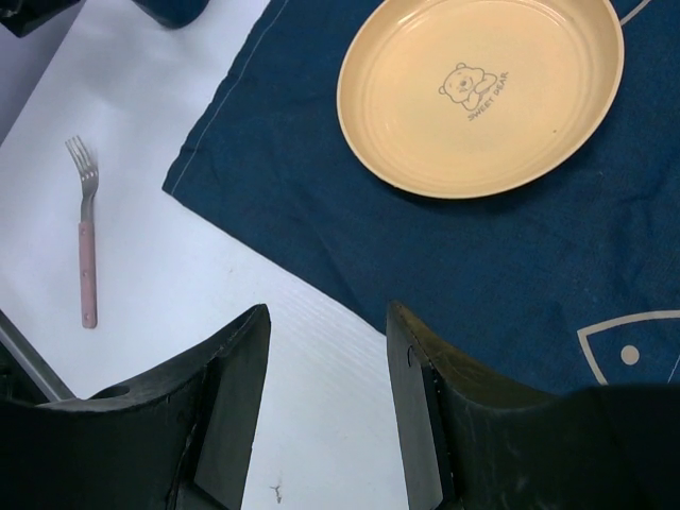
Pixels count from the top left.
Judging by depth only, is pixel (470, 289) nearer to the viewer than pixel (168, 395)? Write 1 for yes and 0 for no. 0
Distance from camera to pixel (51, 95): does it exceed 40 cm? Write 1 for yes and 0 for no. 1
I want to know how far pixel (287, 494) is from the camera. 30.9 cm
